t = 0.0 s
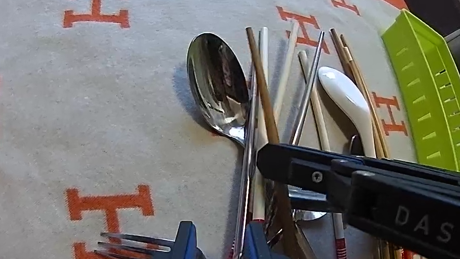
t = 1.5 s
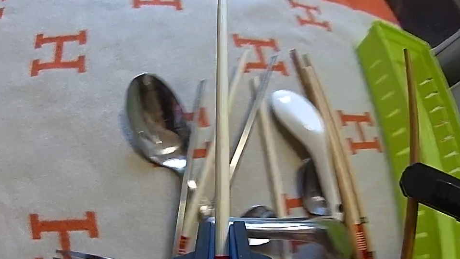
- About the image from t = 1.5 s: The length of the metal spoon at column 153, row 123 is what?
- I'd say 0.067 m.
